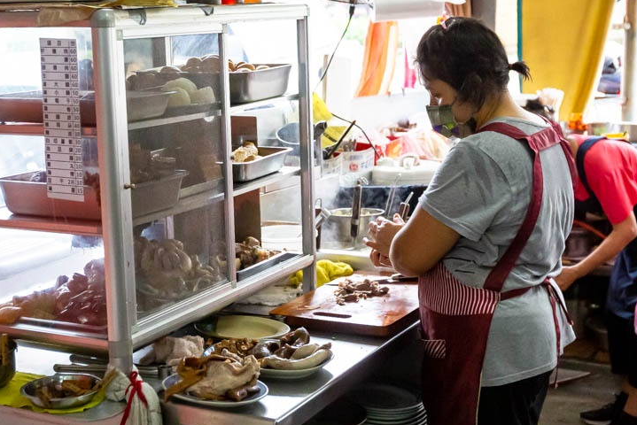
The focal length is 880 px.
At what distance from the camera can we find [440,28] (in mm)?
2530

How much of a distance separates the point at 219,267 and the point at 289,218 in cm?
58

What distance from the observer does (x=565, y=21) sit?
6.35 meters

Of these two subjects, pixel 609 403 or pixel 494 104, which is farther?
pixel 609 403

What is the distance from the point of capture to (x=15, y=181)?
96.6 inches

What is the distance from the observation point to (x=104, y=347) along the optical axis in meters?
2.34

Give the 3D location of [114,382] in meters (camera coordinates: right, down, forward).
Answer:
(-0.54, 0.45, 2.30)

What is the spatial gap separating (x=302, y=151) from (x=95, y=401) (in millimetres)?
1294

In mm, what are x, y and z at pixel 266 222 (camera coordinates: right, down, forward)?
(-193, 38, 3241)

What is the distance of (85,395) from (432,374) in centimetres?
104

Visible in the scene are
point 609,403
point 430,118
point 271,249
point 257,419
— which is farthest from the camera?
point 609,403

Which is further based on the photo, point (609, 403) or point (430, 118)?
point (609, 403)

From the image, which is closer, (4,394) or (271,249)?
(4,394)

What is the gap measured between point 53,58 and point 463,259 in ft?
4.15

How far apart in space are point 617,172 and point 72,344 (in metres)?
2.64

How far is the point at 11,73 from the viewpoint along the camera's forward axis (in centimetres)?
242

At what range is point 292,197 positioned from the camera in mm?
3278

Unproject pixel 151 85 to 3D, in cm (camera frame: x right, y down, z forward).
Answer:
(-46, -35, 242)

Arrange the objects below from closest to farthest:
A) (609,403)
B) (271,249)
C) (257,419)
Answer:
(257,419) < (271,249) < (609,403)

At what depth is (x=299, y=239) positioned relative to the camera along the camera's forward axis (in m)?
3.32

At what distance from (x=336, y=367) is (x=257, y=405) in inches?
14.0

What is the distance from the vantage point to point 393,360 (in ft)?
11.4

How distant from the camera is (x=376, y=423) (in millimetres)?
3055
